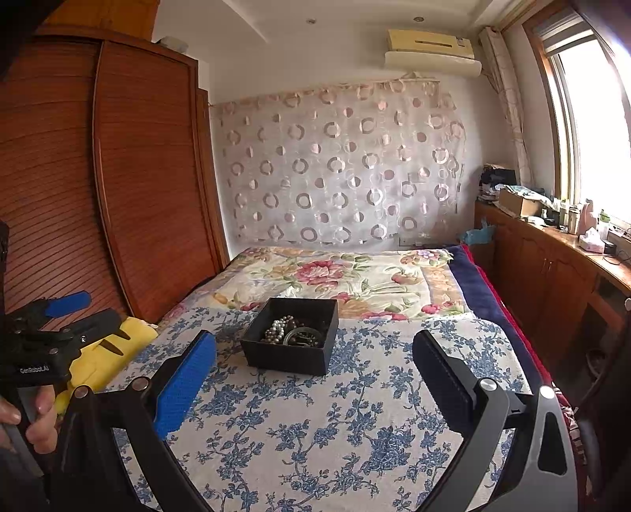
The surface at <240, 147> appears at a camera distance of 6.8 feet.
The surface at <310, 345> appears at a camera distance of 1.2 feet.
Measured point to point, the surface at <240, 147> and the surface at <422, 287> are 6.6 feet apart.
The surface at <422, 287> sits 3.4 feet from the camera.
